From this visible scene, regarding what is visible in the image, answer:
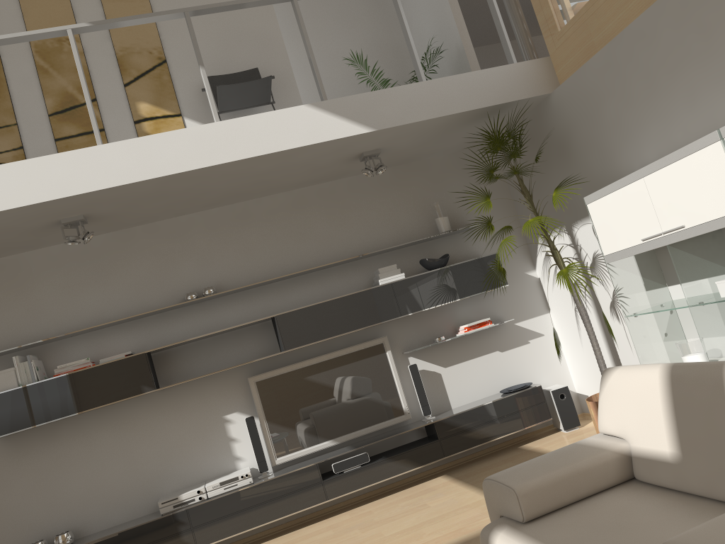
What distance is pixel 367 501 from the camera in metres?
5.14

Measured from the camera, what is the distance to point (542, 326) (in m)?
5.83

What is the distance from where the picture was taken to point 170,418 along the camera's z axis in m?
5.00

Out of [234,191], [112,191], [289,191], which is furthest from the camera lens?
[289,191]

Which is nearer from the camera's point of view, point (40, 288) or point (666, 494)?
point (666, 494)

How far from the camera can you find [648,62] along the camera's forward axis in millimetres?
3959

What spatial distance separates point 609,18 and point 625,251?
1.64 meters

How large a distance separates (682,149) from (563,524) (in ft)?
7.07

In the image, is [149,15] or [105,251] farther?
[105,251]

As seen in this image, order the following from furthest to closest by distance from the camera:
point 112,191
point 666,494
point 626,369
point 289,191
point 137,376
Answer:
1. point 289,191
2. point 137,376
3. point 112,191
4. point 626,369
5. point 666,494

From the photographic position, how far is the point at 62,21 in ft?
17.5

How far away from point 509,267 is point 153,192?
3218 millimetres

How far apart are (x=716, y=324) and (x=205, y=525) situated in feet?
12.2

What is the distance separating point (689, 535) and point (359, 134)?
3.55 meters

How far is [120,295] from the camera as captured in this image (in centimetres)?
508

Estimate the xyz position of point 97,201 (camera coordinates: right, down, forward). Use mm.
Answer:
(-1825, -485, 4321)

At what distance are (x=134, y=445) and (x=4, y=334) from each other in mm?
1313

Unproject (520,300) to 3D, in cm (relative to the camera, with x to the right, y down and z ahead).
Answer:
(147, 27, 583)

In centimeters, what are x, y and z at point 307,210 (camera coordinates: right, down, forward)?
(-48, -55, 553)

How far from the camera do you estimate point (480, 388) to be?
221 inches

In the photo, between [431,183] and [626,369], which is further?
[431,183]

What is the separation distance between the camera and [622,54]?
164 inches

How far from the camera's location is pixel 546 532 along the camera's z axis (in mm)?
2248
